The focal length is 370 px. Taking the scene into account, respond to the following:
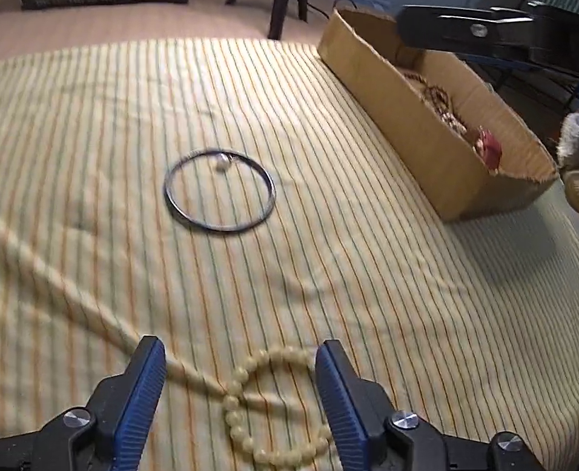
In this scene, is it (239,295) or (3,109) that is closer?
(239,295)

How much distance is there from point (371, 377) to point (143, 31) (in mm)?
393

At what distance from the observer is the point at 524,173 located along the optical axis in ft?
1.16

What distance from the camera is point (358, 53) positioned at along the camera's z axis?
0.33 metres

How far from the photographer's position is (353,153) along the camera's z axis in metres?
0.30

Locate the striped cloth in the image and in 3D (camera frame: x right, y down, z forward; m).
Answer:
(6,210), at (-0.167, -0.018, 0.176)

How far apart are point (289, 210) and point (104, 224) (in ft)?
0.38

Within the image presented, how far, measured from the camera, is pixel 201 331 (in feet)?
0.59

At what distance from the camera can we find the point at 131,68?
289mm

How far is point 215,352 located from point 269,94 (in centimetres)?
23.7

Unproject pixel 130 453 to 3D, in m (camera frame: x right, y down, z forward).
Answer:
(-0.035, 0.050, 0.069)

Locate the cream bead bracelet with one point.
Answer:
[277, 410]

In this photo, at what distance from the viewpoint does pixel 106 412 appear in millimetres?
71

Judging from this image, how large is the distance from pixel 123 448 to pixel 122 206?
0.17 meters

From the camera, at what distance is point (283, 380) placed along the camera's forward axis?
177 mm

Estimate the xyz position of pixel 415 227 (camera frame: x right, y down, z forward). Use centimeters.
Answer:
(9.6, -0.7, 27.4)

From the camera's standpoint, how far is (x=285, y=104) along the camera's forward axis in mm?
318

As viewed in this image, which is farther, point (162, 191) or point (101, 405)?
point (162, 191)

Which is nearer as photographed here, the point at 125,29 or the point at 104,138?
the point at 104,138
